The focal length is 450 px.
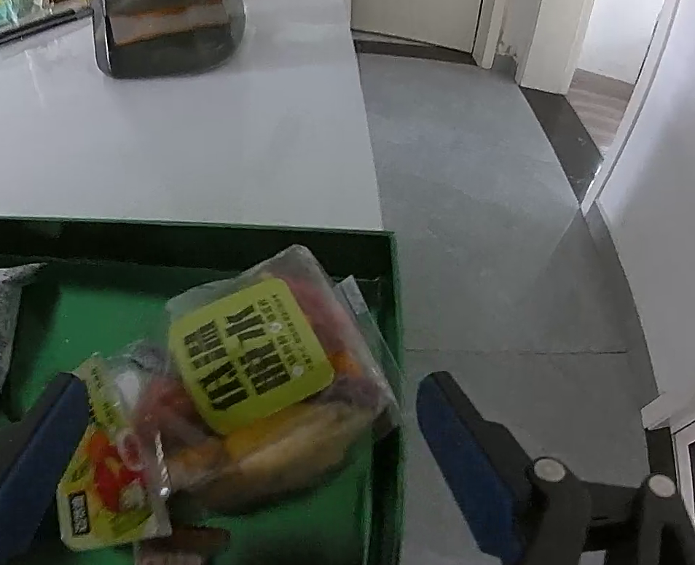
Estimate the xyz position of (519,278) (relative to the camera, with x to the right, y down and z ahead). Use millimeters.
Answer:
(508, -6, 1246)

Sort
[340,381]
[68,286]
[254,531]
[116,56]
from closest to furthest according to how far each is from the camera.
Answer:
[340,381], [254,531], [68,286], [116,56]

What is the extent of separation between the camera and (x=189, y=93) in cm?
31.5

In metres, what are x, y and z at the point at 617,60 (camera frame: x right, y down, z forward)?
(1.588, -1.157, 1.951)

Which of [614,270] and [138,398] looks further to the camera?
[614,270]

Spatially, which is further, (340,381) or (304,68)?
(304,68)

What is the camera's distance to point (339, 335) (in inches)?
5.14

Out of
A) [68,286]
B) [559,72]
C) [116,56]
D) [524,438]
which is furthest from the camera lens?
[559,72]

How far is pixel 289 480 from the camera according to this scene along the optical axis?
13.7 centimetres

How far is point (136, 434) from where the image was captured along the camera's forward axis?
0.131 m

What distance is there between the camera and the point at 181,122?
292mm

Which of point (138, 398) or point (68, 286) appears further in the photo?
point (68, 286)

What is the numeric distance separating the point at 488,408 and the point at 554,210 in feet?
2.574

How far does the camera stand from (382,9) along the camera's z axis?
1.925 meters

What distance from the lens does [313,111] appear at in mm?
308

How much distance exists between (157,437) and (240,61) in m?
0.330

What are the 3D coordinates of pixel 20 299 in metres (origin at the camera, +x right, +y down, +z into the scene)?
(-0.164, 0.011, 0.183)

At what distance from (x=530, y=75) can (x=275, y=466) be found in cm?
224.3

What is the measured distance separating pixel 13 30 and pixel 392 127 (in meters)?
1.383

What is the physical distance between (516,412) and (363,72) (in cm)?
152.5

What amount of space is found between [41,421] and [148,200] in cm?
19.4

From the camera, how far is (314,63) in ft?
1.155

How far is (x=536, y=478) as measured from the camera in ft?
0.250
